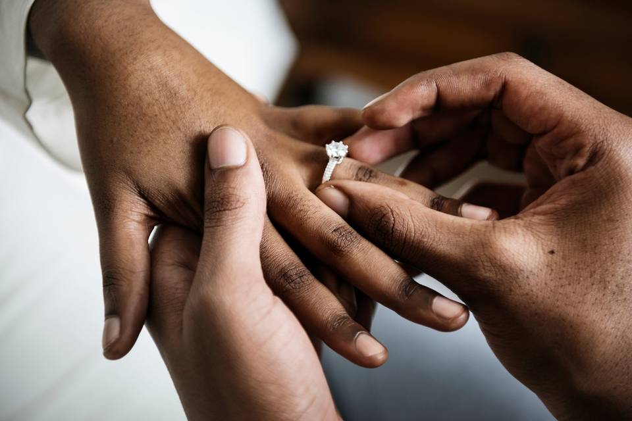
What's the z-distance of the engagement ring from the camera?
(A) 66.1cm
(B) 6.4cm
(C) 30.3cm
(D) 13.9cm
C
Q: distance between the engagement ring seen at column 334, row 157 and the surface at column 320, row 202?
(A) 2.3cm
(B) 1.1cm
A
Can you measure the surface at column 128, row 278 to the surface at column 100, row 108?
(A) 14.6cm
(B) 7.6cm
B
Find the depth of the surface at column 50, row 228.
(A) 58.8cm
(B) 34.8cm
B
The surface at column 128, row 278 is how far from the camera?
(A) 18.1cm
(B) 27.3cm
B
How far is the surface at column 320, row 202 from where the picture was taken?
(A) 43.5cm
(B) 29.2cm
B
